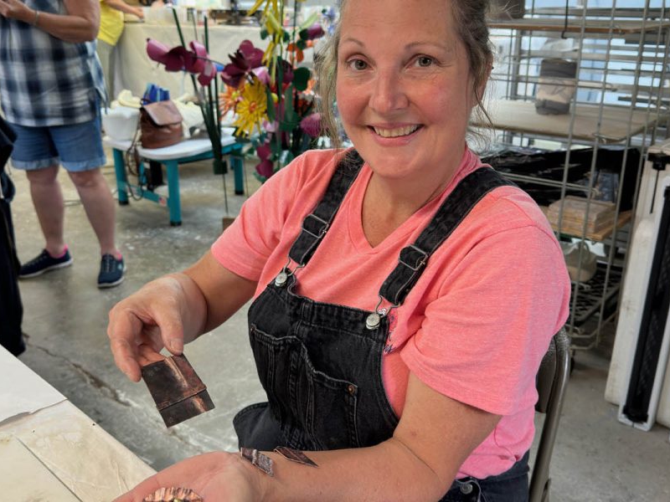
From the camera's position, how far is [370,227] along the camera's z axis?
1.14 m

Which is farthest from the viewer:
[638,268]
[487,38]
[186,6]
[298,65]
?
[186,6]

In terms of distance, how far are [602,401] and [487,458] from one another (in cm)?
159

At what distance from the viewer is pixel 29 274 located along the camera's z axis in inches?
136

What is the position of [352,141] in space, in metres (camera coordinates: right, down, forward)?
(0.03, -0.19, 1.12)

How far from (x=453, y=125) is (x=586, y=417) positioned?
169 cm

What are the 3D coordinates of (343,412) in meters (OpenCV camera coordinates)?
(0.01, 0.26, 1.05)

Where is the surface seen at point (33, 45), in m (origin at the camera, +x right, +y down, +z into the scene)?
(-1.30, -0.89, 2.84)

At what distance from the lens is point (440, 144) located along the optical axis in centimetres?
102

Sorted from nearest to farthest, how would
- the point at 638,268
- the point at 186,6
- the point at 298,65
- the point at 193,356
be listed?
the point at 638,268, the point at 193,356, the point at 298,65, the point at 186,6

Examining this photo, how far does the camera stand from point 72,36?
2804mm

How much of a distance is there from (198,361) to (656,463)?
1703mm

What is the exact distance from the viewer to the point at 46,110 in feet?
9.62

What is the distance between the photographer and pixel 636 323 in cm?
214

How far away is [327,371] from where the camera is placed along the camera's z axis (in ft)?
3.50

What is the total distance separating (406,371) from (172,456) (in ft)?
4.62

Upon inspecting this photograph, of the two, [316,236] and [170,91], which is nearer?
[316,236]

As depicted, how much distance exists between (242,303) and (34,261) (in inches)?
101

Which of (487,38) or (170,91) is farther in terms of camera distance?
(170,91)

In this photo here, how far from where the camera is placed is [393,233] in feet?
3.55

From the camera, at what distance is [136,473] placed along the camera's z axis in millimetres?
923

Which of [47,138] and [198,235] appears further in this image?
[198,235]

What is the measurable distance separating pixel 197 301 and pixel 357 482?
0.52m
